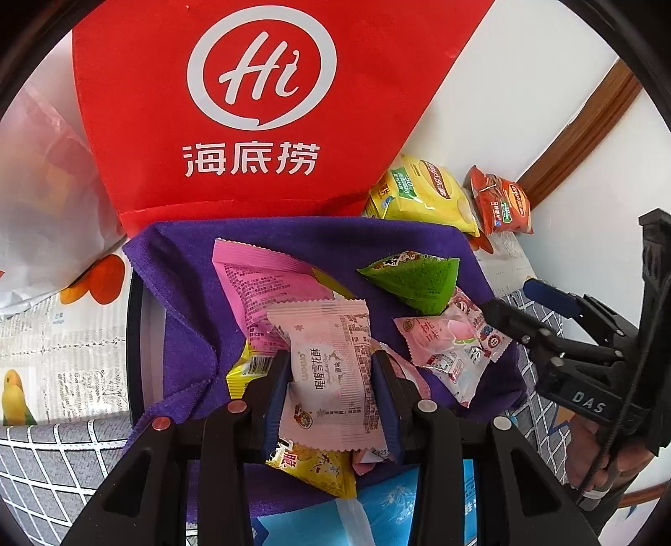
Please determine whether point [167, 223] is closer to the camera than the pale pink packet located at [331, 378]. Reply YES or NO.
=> NO.
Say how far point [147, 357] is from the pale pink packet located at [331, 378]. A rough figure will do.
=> 14 cm.
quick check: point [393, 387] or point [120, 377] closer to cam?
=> Point [393, 387].
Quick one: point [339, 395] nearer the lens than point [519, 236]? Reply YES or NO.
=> YES.
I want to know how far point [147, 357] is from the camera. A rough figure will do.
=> 15 cm.
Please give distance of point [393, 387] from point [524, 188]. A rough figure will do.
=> 60 cm.
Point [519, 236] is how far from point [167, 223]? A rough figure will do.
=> 69 cm.
